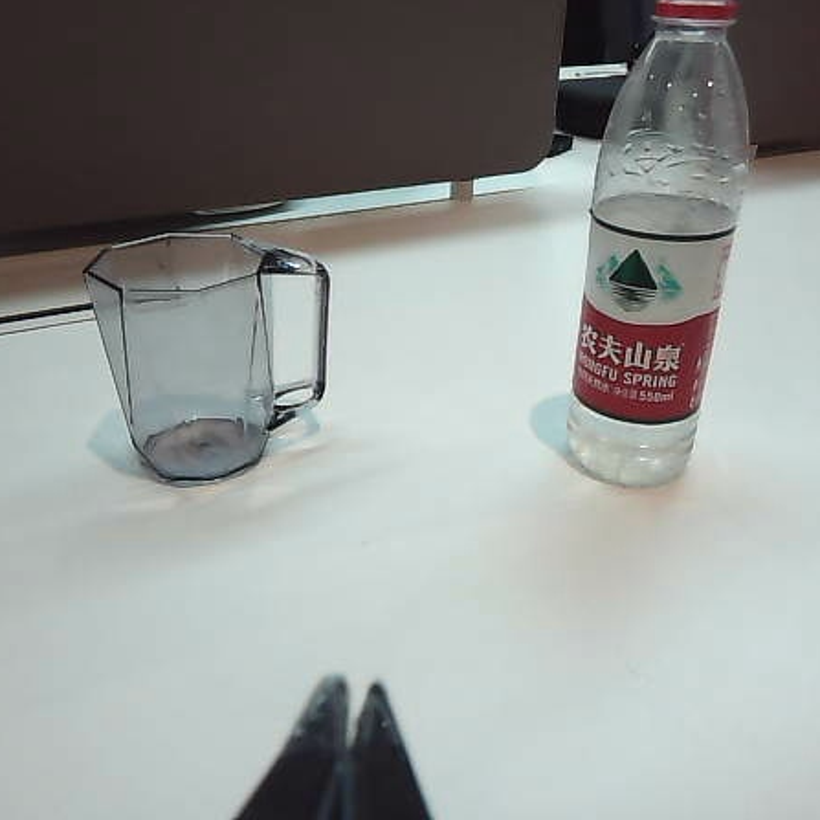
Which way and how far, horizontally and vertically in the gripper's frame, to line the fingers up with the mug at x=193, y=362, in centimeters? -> Move the gripper 10.2 cm left and 9.5 cm down.
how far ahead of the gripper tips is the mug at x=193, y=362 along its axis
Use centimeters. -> 26.7 cm along the approach axis.
